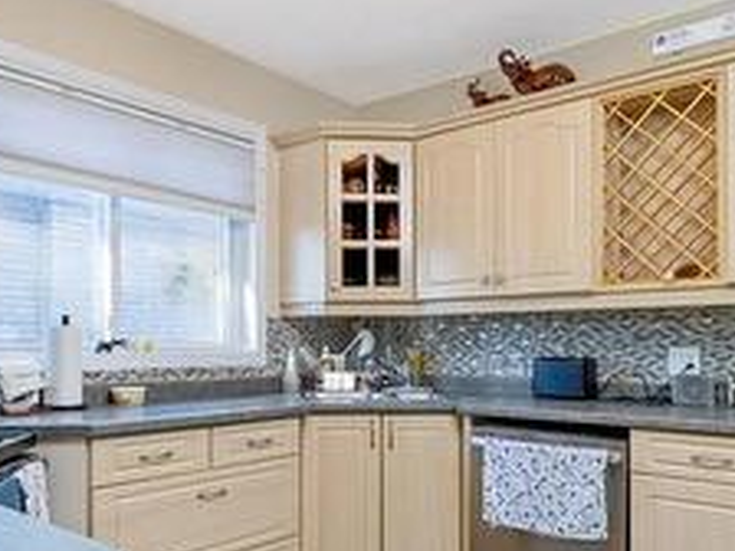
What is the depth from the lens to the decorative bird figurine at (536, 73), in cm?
293.8
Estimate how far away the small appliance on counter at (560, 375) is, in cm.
283.6
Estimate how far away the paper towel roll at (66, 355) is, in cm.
240.0
